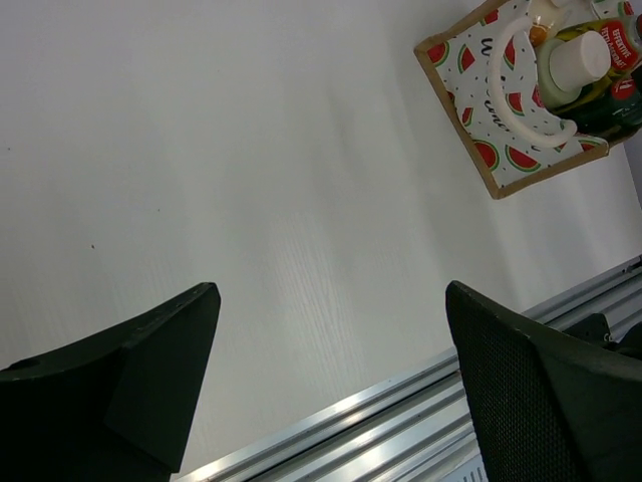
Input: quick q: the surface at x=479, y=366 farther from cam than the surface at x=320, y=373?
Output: no
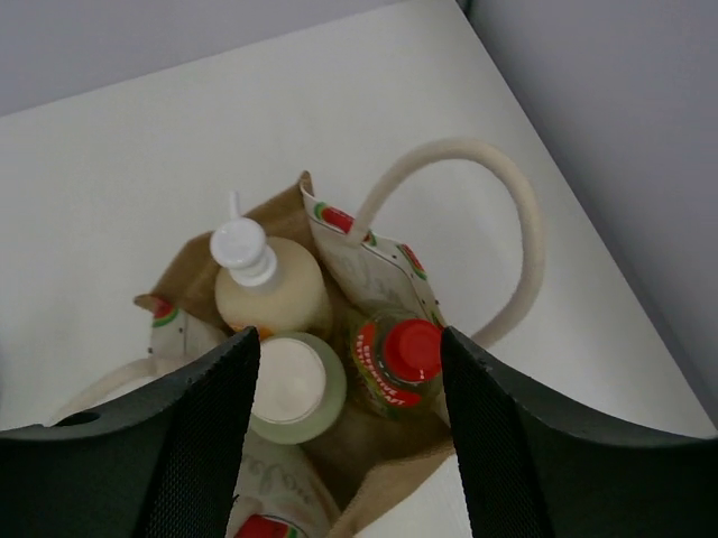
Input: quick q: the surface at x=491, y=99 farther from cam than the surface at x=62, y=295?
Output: yes
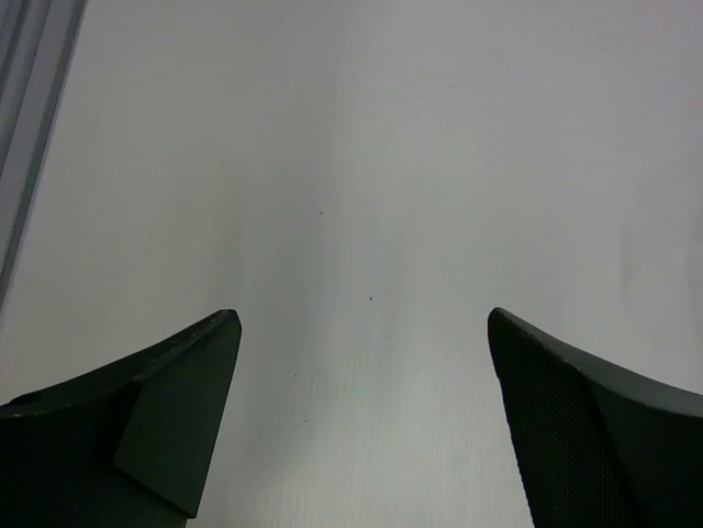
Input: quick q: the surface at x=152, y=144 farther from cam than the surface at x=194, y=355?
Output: yes
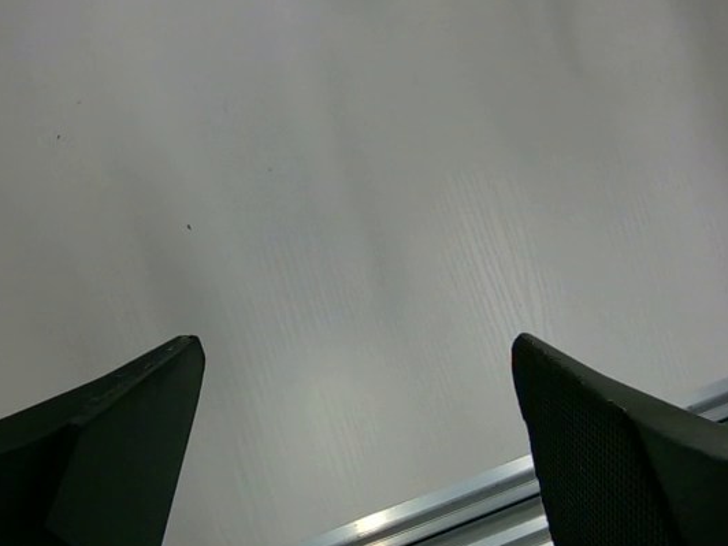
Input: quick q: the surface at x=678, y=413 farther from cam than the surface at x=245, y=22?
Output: no
